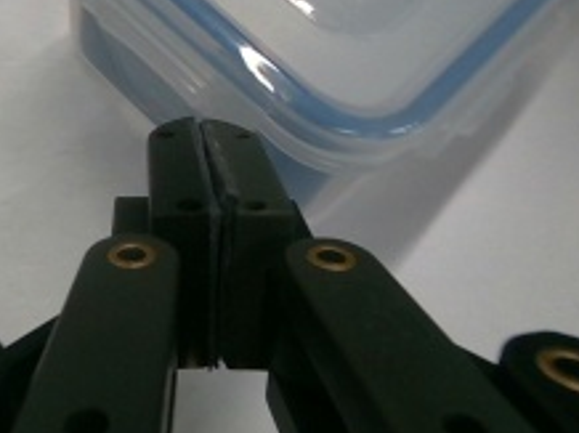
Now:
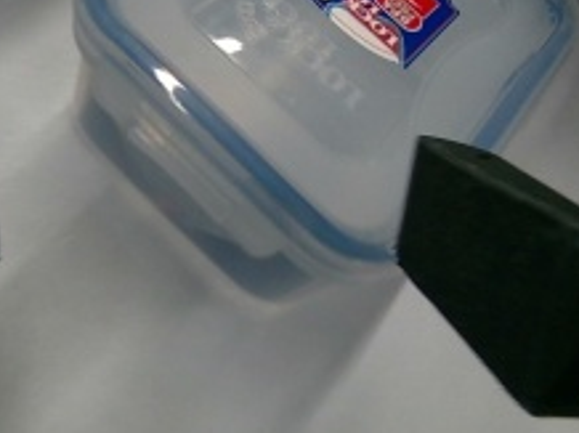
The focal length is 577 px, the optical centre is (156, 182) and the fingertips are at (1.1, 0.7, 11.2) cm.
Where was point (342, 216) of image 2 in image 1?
[336, 93]
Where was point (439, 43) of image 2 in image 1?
out of view
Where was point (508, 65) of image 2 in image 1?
out of view
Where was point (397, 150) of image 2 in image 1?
[402, 26]
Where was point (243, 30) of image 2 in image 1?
out of view
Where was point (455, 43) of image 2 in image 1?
out of view
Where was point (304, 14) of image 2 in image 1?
out of view
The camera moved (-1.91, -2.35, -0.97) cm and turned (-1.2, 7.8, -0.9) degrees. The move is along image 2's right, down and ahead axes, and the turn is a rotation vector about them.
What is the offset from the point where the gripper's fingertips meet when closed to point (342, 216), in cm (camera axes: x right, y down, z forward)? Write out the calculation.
Same point in image 1: (336, 93)
Lens distortion: small
Corrected for the turn = (336, 93) rotated by (1.2, -7.8, 0.9) degrees = (255, 86)
Parallax in y = 86 - 216 = -130 px
Pixels from centre = 86 - 182 = -96 px
Depth = (focal length * move down - pixels from centre * move ahead) / parallax = (577 * (-2.35) - (-96) * (-0.97)) / (-130) = (-1355.95 - 93.12) / (-130) = -1449.07 / (-130) = 11.1 cm
Right of the camera = (x - centre x) * depth / focal length = (342 - 156) * 11.1 / 577 = 3.6 cm
Down from the camera = (y - centre y) * depth / focal length = (216 - 182) * 11.1 / 577 = 0.7 cm
Offset = (right, down, depth) - fingertips = (3.6, 0.7, 11.1) - (1.1, 0.7, 11.2) = (2.5, 0.0, -0.1) cm
Would closing now pinch that exact spot? maybe
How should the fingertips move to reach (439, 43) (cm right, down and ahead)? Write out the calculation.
Same point in image 1: out of view, so can't triangulate
Depth by eye: about 13.3 cm
Right of the camera = (x - centre x) * depth / focal length = (439 - 156) * 13.3 / 577 = 6.5 cm
Down from the camera = (y - centre y) * depth / focal length = (43 - 182) * 13.3 / 577 = -3.2 cm
Offset = (right, down, depth) - fingertips = (6.5, -3.2, 13.3) - (1.1, 0.7, 11.2) = (5.4, -3.9, 2.1) cm
Would closing now pinch that exact spot? no
